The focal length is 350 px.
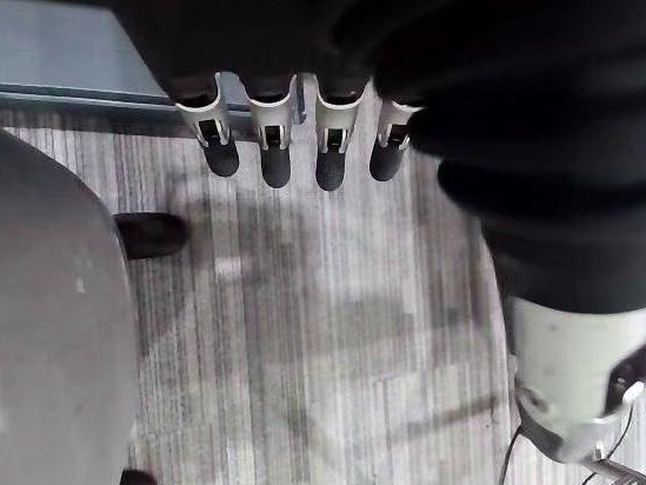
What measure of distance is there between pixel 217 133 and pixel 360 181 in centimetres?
55.1

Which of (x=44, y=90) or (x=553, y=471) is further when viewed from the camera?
(x=553, y=471)

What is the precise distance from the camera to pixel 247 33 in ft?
0.240

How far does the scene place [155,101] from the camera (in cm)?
42.9

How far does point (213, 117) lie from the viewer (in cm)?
13.2

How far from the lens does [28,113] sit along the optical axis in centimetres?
49.8

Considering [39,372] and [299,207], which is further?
[299,207]

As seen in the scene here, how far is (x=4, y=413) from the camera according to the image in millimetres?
136

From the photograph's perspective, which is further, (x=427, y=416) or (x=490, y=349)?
(x=490, y=349)

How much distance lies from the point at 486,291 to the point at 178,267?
2.055ft

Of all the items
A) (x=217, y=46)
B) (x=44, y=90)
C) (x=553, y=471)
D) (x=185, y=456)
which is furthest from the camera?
(x=553, y=471)

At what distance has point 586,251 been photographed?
0.230ft

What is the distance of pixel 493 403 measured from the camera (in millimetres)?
776

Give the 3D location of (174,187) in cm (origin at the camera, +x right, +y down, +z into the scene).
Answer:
(-23.0, -8.4, 56.1)

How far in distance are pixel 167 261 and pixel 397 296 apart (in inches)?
16.52

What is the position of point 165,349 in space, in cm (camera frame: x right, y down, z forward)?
(-24.4, 16.6, 54.3)

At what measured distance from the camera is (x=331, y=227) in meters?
0.652

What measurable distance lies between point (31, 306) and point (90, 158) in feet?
1.453

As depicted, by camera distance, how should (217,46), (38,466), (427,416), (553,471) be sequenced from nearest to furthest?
(217,46) < (38,466) < (427,416) < (553,471)

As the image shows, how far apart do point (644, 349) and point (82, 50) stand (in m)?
0.518

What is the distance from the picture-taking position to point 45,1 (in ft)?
1.275

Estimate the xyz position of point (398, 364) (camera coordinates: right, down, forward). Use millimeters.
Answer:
(149, 241, 692)

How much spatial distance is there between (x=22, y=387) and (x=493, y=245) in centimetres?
18.8
